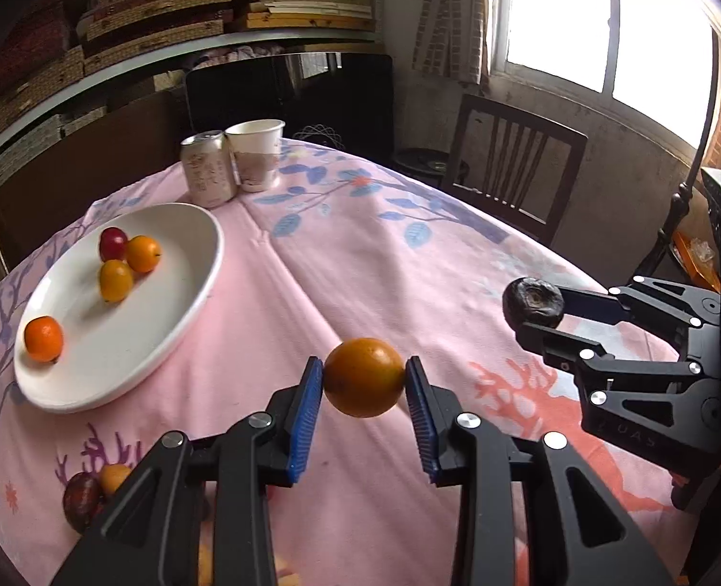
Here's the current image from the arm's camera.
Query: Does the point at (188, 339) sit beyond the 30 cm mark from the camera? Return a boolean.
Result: false
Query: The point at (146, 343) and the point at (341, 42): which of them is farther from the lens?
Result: the point at (341, 42)
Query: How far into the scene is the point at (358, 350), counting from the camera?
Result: 11.7 cm
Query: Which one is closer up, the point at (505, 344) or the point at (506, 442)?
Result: the point at (506, 442)
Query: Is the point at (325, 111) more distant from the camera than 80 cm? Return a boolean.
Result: true
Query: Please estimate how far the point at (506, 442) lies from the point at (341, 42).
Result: 152.3 cm
